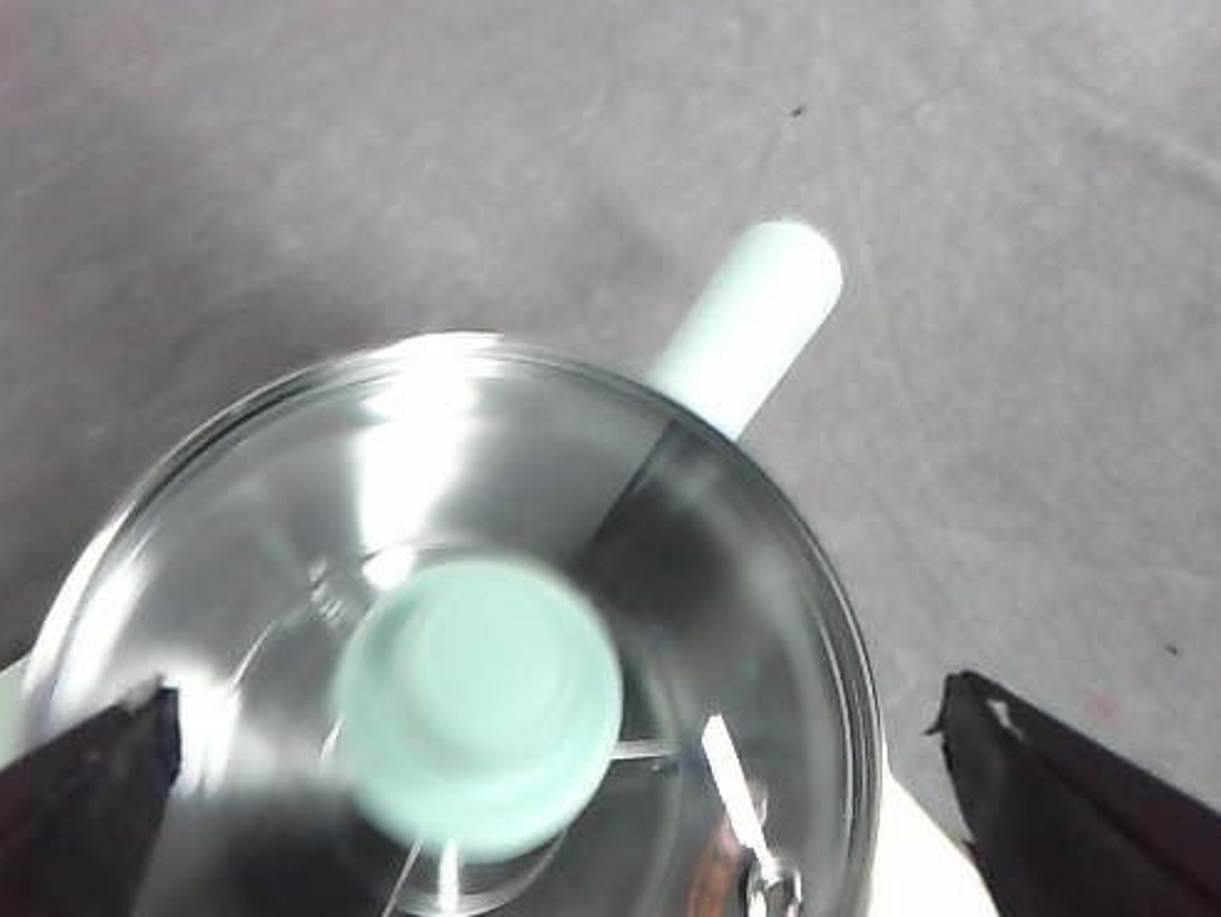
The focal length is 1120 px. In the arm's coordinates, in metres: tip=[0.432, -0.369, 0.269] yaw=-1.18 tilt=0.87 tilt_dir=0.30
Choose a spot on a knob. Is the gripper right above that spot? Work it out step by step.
Knob: pixel (475, 703)
Going straight down, the gripper lands at: (528, 828)
Gap right in the image ≈ -0.009 m
Gap up in the image ≈ 0.015 m
Image right, in the arm's axes = (cos(yaw), sin(yaw)) = (cos(-1.18), sin(-1.18)) = (0.381, -0.925)
Image up, in the arm's axes = (-sin(yaw), cos(yaw)) = (0.925, 0.381)
Move = gap right × image right + gap up × image up = -0.009 × (0.381, -0.925) + 0.015 × (0.925, 0.381) = (0.010, 0.014) m
New position = tip + move = (0.432, -0.369) + (0.010, 0.014) = (0.442, -0.355) m
Distance to move = √(0.010² + 0.014²) = 0.017 m
Lined up (within 0.02 m)? 0.017 < 0.02, so yes
